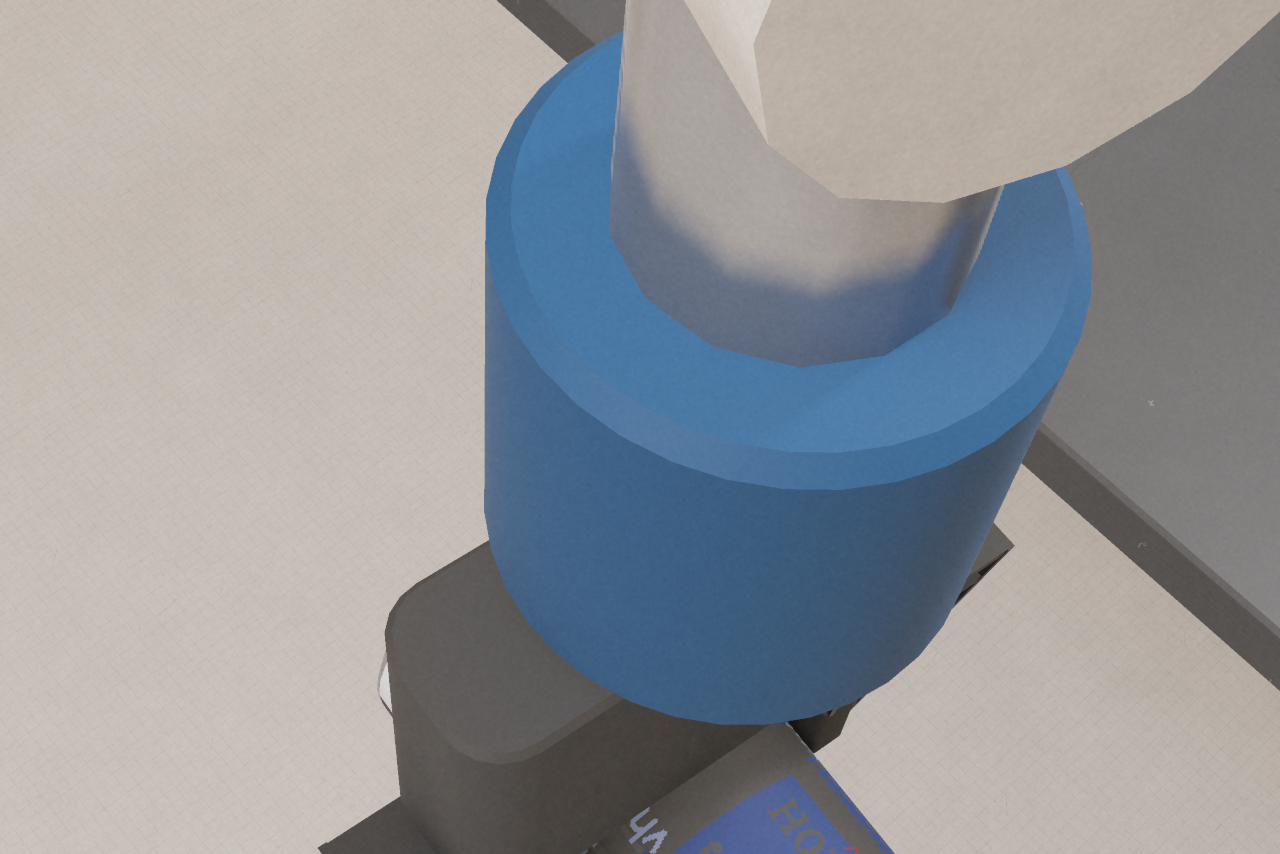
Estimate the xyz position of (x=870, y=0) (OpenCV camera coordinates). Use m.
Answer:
(0.018, -0.033, 0.146)

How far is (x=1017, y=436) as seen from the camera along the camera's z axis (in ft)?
0.72

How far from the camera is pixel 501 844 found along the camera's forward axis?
29.2 centimetres

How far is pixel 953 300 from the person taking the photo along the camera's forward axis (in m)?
0.22

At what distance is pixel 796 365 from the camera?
214 mm

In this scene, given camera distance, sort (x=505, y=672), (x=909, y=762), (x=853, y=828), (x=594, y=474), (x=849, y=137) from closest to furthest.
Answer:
1. (x=849, y=137)
2. (x=594, y=474)
3. (x=505, y=672)
4. (x=853, y=828)
5. (x=909, y=762)

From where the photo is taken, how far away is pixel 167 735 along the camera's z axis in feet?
5.07

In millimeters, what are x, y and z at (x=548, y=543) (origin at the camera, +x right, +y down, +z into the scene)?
(-12, 15, 246)

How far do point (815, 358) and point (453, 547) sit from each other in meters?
1.45

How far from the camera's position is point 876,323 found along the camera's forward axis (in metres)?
0.21

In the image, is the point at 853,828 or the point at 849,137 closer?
the point at 849,137

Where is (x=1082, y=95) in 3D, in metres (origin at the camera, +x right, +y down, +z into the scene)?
(0.039, -0.029, 0.169)

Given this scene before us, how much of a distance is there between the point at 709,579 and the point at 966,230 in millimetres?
54

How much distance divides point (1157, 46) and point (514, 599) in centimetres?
13.6

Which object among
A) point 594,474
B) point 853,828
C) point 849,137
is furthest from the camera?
point 853,828

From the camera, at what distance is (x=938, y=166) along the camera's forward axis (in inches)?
6.66

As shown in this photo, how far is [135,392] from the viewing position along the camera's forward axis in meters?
1.72

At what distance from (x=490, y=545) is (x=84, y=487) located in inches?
57.58

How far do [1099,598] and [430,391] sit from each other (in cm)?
62.3

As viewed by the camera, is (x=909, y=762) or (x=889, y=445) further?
(x=909, y=762)

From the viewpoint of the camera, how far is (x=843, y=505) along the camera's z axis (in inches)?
8.39

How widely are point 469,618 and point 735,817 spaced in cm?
11.0

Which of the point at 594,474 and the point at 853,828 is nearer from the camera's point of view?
the point at 594,474
